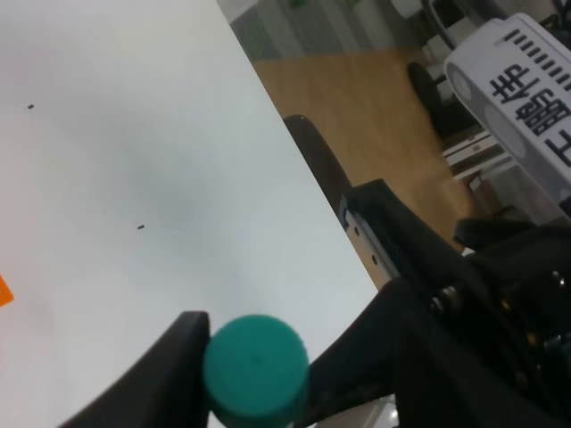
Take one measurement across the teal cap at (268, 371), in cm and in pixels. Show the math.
Real size ~ 2.1 cm
Endpoints: (202, 371), (308, 371)
Size in pixels = 308 - 202 = 106 px
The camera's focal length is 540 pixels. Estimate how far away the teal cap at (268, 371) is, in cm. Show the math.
Depth = focal length * real size / size in pixels = 540 * 2.1 / 106 = 10.7 cm
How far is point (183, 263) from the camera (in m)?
0.451
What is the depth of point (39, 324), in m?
0.349
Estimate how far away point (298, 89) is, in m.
2.325
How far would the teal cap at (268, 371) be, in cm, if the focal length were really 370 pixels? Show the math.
Depth = focal length * real size / size in pixels = 370 * 2.1 / 106 = 7.3 cm
